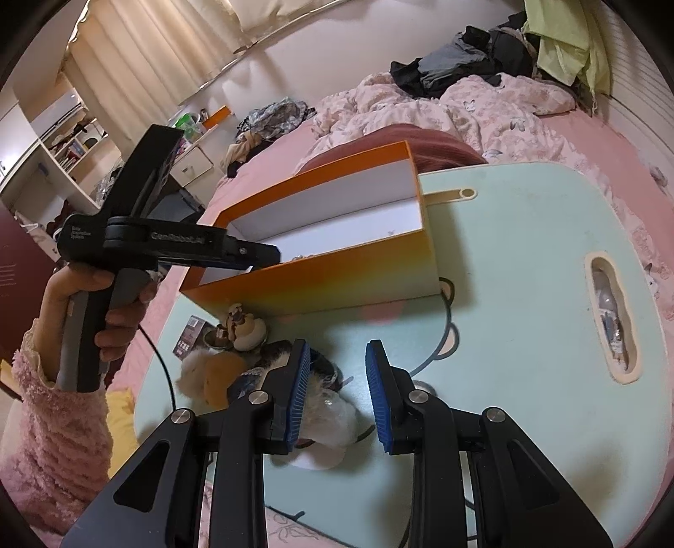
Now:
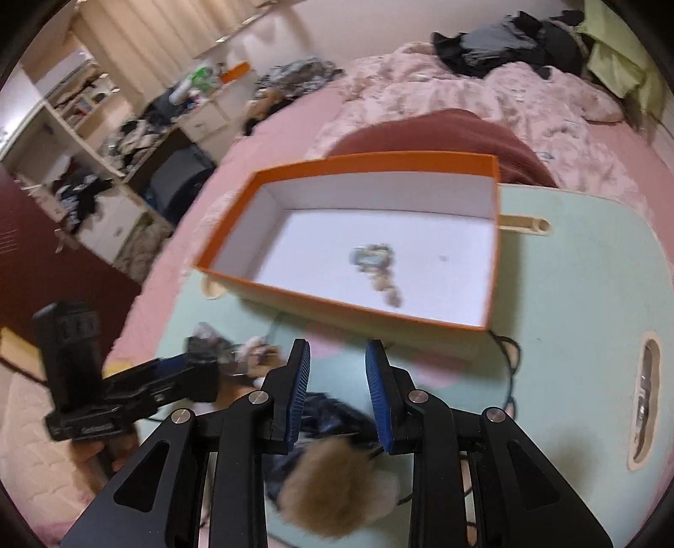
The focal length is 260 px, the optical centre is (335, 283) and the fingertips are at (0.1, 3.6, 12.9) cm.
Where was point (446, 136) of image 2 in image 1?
[384, 142]
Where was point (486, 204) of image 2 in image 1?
[412, 184]
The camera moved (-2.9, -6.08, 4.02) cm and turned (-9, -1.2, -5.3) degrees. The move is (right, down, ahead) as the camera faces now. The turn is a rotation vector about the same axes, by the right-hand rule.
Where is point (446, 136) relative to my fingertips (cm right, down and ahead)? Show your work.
Match in image 1: (384, 142)
Lens distortion: too large to triangulate
Depth ≈ 23.2 cm
Right of the camera ≈ 12.2 cm
Down from the camera ≈ -16.0 cm
Offset = (right, down, depth) - fingertips = (12.2, -16.0, 23.2) - (0.1, 3.6, 12.9) = (12.1, -19.6, 10.3) cm
Between the fingers? no
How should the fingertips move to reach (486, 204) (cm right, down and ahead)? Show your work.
Match in image 1: (412, 184)
Lens distortion: large, but it mostly cancels out here
Without the rotation = (412, 184) rotated by (9, 1.2, 5.3) degrees = (436, 142)
Parallax in y = 142 - 204 = -62 px
Pixels from centre = 142 - 283 = -141 px
Depth = (focal length · move down - pixels from centre · move ahead) / parallax = (260 · (-6.08) - (-141) · 4.02) / (-62) = (-1580.8 - (-566.82)) / (-62) = -1013.98 / (-62) = 16.4 cm
Right of the camera ≈ 11.4 cm
Down from the camera ≈ -5.9 cm
Offset = (right, down, depth) - fingertips = (11.4, -5.9, 16.4) - (0.1, 3.6, 12.9) = (11.3, -9.5, 3.5) cm
Between the fingers? no
